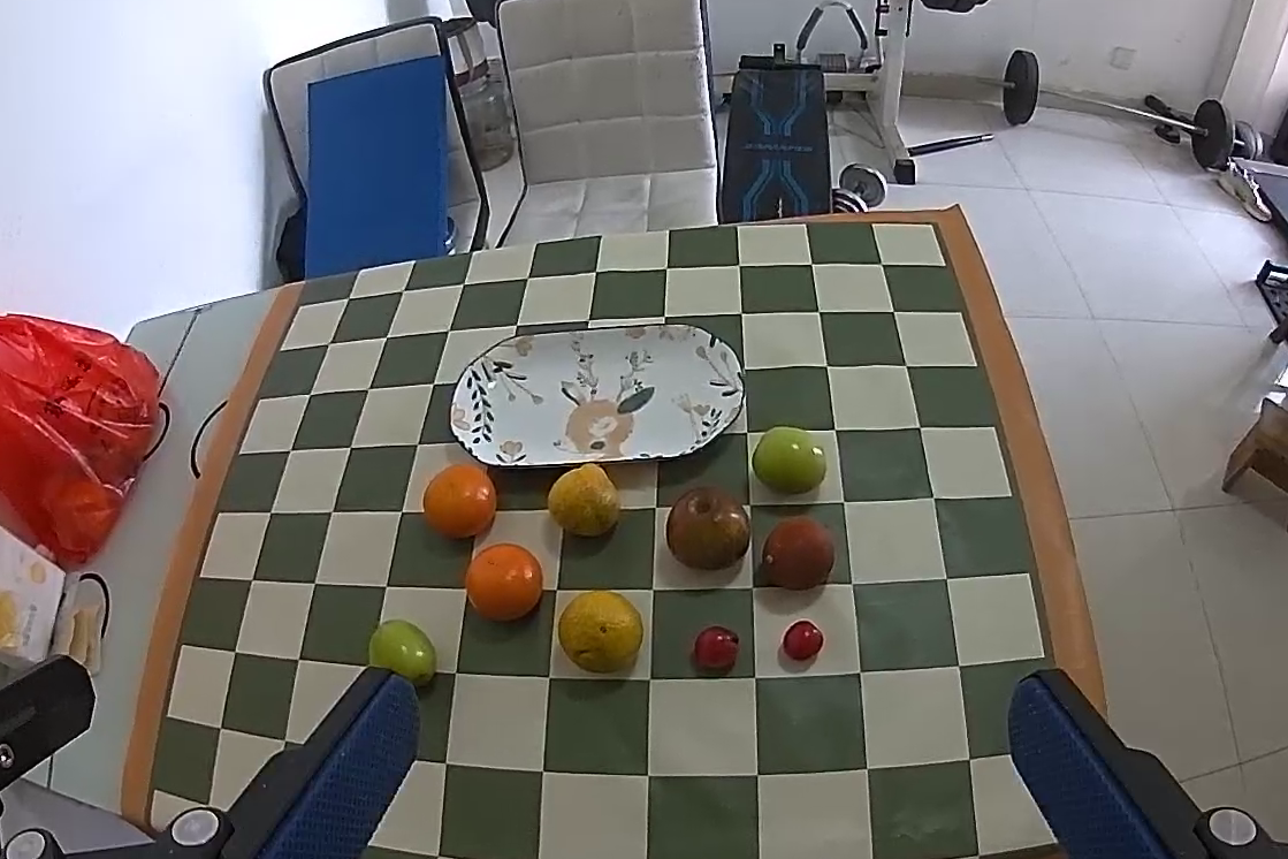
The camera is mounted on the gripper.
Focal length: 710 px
Is the yellow lemon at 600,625 the wrong answer to 'which is more to the right in this image, the yellow lemon or the brownish-red fruit at 798,553?'
=> Yes
If the arm was aimed at the brownish-red fruit at 798,553 but stopped at the yellow lemon, on which side of its target did it miss, right or left?
=> Left
